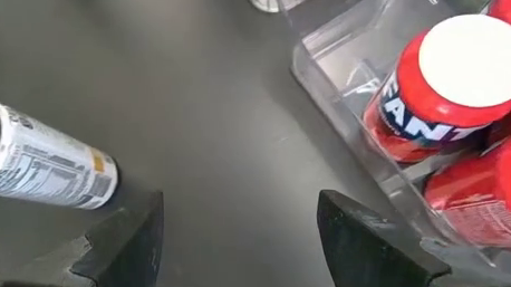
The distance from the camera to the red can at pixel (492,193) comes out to 19.5 centimeters.
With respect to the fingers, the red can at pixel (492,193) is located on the right.
